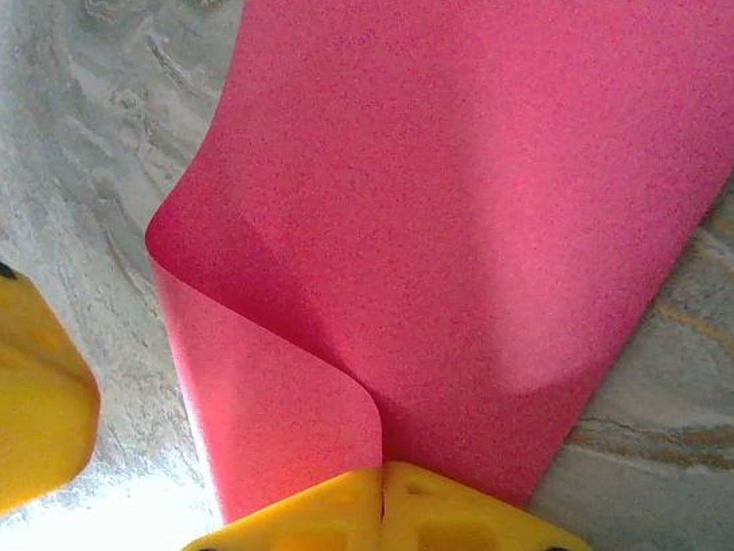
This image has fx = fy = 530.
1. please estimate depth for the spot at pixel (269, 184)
Approximately 10.7 cm
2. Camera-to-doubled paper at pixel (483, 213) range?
Approximately 7.9 cm
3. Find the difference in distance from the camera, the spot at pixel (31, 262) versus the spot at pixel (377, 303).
Approximately 9.6 cm
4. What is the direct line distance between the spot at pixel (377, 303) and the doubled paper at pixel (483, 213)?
Approximately 2.5 cm
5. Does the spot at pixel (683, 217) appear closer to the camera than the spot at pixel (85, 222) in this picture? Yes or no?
Yes
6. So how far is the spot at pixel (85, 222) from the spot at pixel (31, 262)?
Approximately 4.5 cm
